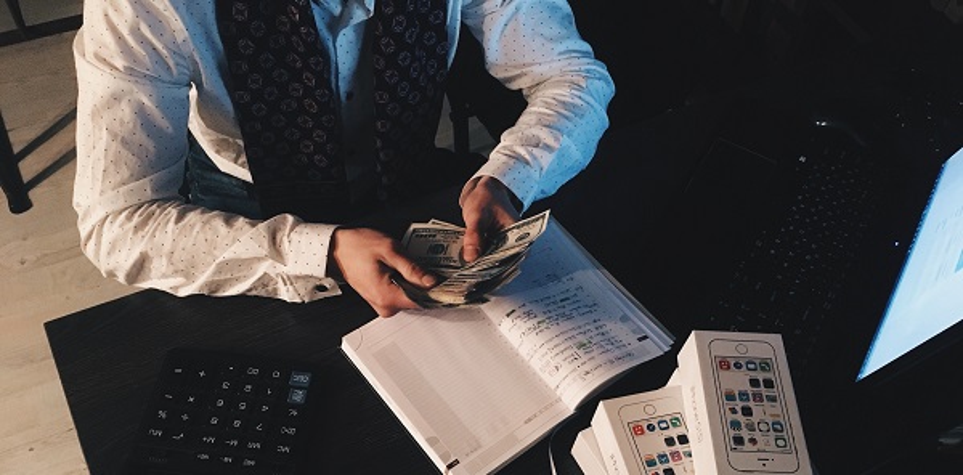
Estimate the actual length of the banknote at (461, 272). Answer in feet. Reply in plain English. The true length of the banknote at (461, 272), not its pixel size, is 0.5 feet.
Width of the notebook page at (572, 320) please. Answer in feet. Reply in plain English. Measured across, the notebook page at (572, 320) comes to 0.5 feet.
